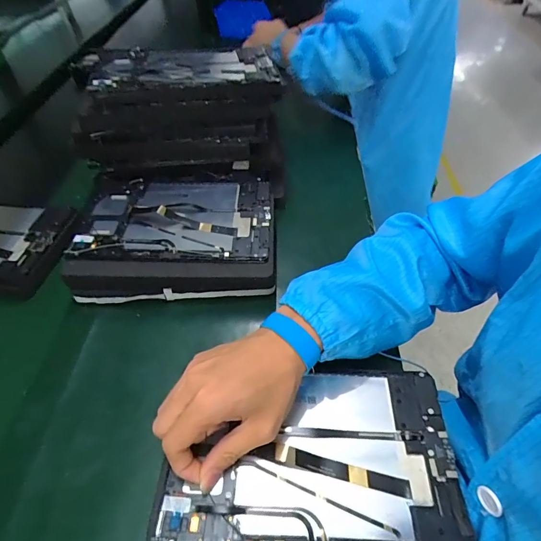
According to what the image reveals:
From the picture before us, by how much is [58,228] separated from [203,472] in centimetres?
39.0

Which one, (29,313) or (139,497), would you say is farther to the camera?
(29,313)

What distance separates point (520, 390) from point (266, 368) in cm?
17.7

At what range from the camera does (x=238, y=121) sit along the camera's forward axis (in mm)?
501

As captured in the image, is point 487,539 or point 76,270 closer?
point 487,539

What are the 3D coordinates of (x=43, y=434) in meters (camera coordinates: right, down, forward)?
(-0.215, 0.156, 0.352)

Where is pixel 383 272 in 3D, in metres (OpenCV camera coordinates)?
(0.115, 0.002, 0.376)

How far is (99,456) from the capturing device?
1.115 feet

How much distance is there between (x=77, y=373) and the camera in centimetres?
39.7

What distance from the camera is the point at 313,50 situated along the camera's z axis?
2.023ft

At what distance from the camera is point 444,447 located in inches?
12.57

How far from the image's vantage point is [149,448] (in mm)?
348

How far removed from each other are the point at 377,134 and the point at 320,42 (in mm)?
256

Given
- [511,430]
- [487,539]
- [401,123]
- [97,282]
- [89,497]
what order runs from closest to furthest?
[511,430], [487,539], [89,497], [97,282], [401,123]

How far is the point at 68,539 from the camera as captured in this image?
0.30 m

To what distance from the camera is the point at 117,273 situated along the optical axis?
0.43 m

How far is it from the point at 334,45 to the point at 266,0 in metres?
0.59

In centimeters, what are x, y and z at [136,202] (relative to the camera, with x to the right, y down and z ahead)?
(-18.2, -9.3, 50.5)

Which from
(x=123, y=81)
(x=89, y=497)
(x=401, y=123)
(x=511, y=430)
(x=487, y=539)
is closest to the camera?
(x=511, y=430)

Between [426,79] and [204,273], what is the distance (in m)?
0.68

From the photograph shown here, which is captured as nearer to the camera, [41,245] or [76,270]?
[76,270]

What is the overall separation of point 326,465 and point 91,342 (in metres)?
0.29

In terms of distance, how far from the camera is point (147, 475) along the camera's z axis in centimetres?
33.1
